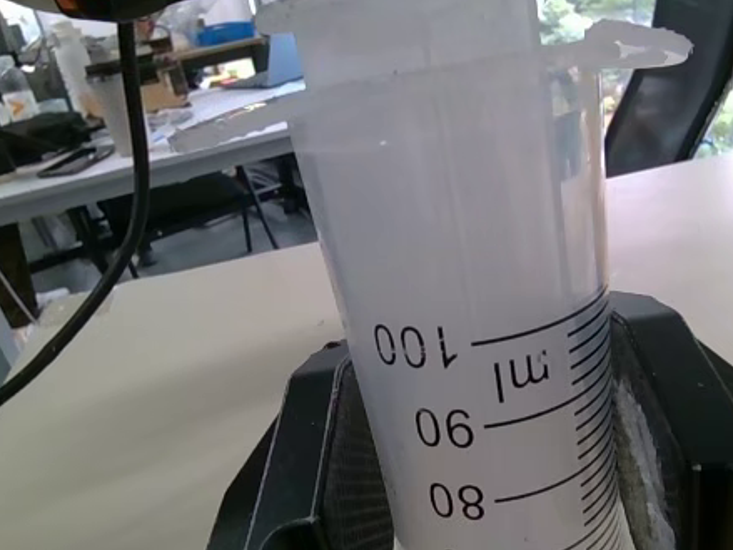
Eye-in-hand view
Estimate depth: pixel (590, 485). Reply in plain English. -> Roughly 7.7 centimetres.
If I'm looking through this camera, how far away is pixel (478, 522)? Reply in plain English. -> 7.5 centimetres.
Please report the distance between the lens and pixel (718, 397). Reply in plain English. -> Somewhere near 6.1 centimetres.
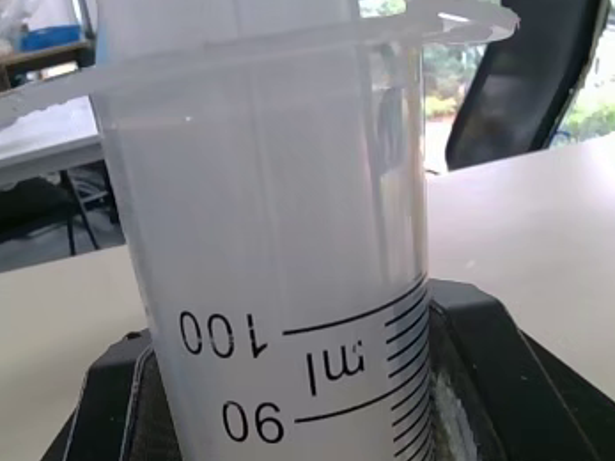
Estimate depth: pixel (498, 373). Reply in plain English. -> Roughly 7.0 centimetres.
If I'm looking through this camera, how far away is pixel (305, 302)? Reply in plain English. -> 6.9 centimetres.
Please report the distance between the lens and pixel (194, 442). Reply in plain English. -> Somewhere near 7.6 centimetres.
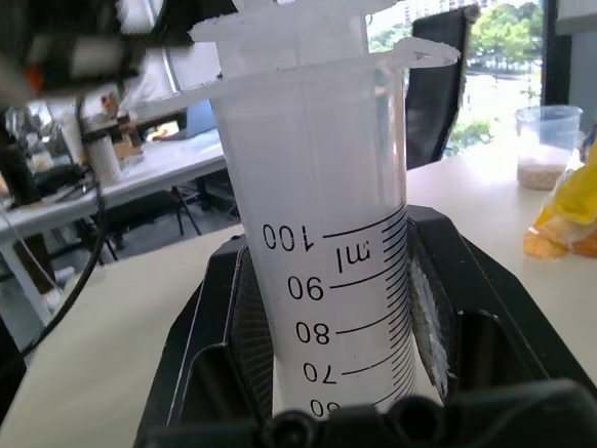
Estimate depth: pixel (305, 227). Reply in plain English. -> Roughly 6.9 centimetres.
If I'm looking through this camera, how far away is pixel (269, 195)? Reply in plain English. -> 6.9 centimetres.
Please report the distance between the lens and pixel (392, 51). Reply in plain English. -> Somewhere near 6.4 centimetres.
